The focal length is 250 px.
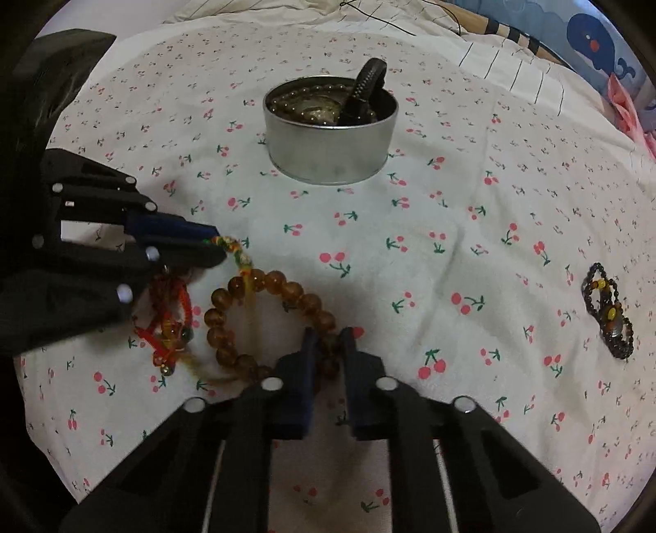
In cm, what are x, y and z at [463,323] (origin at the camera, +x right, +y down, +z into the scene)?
(7.2, 2.6, 11.9)

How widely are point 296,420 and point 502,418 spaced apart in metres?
0.110

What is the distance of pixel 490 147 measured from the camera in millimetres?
185

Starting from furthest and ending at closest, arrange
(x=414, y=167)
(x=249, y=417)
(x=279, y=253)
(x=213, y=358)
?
1. (x=414, y=167)
2. (x=279, y=253)
3. (x=213, y=358)
4. (x=249, y=417)

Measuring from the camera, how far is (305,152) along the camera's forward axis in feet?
0.478

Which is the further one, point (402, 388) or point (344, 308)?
point (344, 308)

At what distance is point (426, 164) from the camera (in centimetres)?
16.7

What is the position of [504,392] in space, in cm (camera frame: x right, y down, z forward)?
(9.4, 6.3, 10.0)

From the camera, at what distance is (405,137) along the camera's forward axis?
184mm

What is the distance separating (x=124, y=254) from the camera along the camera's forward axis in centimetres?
8.5

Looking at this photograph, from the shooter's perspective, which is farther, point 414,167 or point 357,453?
point 414,167

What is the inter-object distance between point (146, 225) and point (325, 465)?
0.149 m

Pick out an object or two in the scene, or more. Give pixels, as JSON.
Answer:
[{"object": "dark braided bracelet", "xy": [365, 94]}]

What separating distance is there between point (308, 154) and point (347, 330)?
0.359ft

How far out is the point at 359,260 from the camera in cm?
13.5

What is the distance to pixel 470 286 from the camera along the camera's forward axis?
0.126 meters

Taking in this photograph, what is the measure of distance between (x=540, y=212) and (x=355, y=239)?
163 millimetres

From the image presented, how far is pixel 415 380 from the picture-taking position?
0.107 m
